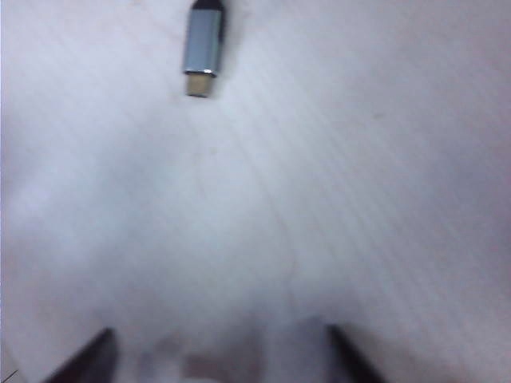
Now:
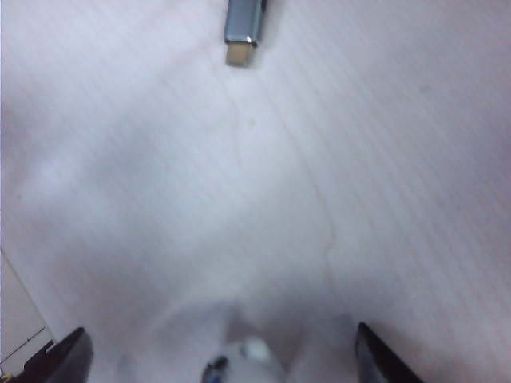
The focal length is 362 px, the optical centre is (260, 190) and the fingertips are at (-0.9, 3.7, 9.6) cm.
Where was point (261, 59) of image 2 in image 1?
[221, 89]
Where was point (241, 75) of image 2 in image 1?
[202, 105]
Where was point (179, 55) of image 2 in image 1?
[140, 85]
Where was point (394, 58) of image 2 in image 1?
[349, 87]
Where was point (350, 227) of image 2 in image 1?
[310, 252]
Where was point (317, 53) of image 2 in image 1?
[274, 82]
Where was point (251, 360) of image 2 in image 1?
out of view
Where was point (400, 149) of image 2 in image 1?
[357, 175]
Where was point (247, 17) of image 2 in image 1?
[205, 49]
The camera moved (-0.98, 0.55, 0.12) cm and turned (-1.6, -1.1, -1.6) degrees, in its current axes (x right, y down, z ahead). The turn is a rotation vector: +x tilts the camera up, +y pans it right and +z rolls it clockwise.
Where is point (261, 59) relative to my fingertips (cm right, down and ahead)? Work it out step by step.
Same point in image 1: (221, 89)
Lens distortion: small
Corrected for the turn = (221, 89) rotated by (1.6, 1.1, 1.6) degrees = (231, 77)
Shift in x = 231 - 261 = -30 px
Pixels from centre = 231 - 260 = -29 px
Depth = (focal length * move right - pixels from centre * move ahead) / shift = (362 * (-0.98) - (-29) * 0.12) / (-30) = (-354.76 - (-3.48)) / (-30) = -351.28 / (-30) = 11.7 cm
Right of the camera = (x - centre x) * depth / focal length = (261 - 260) * 11.7 / 362 = 0.0 cm
Down from the camera = (y - centre y) * depth / focal length = (59 - 190) * 11.7 / 362 = -4.2 cm
From the fingertips = (right, down, depth) - fingertips = (0.0, -4.2, 11.7) - (-0.9, 3.7, 9.6) = (0.9, -7.9, 2.1) cm
Would closing now pinch that exact spot? no
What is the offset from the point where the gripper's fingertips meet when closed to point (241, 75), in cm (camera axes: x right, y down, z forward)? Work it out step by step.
Same point in image 1: (202, 105)
Lens distortion: small
Corrected for the turn = (202, 105) rotated by (1.6, 1.1, 1.6) degrees = (211, 93)
Shift in x = 211 - 241 = -30 px
Pixels from centre = 211 - 260 = -49 px
Depth = (focal length * move right - pixels from centre * move ahead) / shift = (362 * (-0.98) - (-49) * 0.12) / (-30) = (-354.76 - (-5.88)) / (-30) = -348.88 / (-30) = 11.6 cm
Right of the camera = (x - centre x) * depth / focal length = (241 - 260) * 11.6 / 362 = -0.6 cm
Down from the camera = (y - centre y) * depth / focal length = (75 - 190) * 11.6 / 362 = -3.7 cm
From the fingertips = (right, down, depth) - fingertips = (-0.6, -3.7, 11.6) - (-0.9, 3.7, 9.6) = (0.3, -7.4, 2.0) cm
Would closing now pinch that exact spot? no
